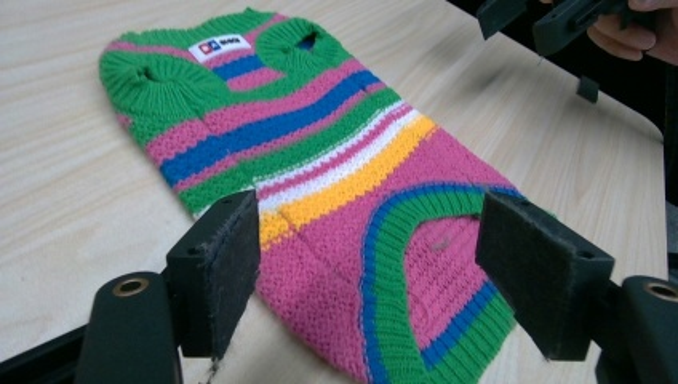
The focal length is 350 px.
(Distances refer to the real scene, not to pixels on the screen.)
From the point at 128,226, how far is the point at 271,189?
0.064 metres

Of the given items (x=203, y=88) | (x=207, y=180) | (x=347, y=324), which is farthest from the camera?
(x=203, y=88)

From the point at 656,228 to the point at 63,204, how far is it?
0.364 meters

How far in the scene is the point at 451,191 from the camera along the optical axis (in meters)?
0.202

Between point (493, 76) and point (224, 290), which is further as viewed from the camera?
point (493, 76)

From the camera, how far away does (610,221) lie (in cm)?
23.9

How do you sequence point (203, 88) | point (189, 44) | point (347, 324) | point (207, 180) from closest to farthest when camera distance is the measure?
1. point (347, 324)
2. point (207, 180)
3. point (203, 88)
4. point (189, 44)

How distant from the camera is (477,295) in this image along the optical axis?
16.8 cm

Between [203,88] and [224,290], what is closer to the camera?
[224,290]

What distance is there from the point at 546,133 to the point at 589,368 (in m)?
0.186

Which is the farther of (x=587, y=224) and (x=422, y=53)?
(x=422, y=53)

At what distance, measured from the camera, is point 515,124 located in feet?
0.922

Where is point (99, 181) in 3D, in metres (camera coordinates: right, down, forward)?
(-0.109, -0.004, 0.158)

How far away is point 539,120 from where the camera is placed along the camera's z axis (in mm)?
295

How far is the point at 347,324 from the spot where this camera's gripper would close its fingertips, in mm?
56

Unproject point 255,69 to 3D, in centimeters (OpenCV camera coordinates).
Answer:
(-5.3, -7.9, 22.5)

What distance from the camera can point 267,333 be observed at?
0.139 m

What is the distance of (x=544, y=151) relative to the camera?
0.883ft

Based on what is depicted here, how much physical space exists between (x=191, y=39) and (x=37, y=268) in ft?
0.523

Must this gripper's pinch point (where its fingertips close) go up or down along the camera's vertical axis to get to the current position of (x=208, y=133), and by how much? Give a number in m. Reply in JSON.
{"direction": "up", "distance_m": 0.036}

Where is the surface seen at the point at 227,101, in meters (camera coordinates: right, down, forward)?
(-0.060, -0.049, 0.189)

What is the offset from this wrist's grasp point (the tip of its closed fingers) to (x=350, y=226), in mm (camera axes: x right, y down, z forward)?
(-4, 10, 57)

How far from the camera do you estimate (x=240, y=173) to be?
0.171 metres

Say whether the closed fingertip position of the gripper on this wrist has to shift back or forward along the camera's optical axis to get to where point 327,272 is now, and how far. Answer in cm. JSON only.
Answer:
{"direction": "forward", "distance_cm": 3.8}

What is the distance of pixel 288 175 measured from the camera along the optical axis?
181mm

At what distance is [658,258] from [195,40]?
0.337 meters

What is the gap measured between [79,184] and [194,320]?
12.6 centimetres
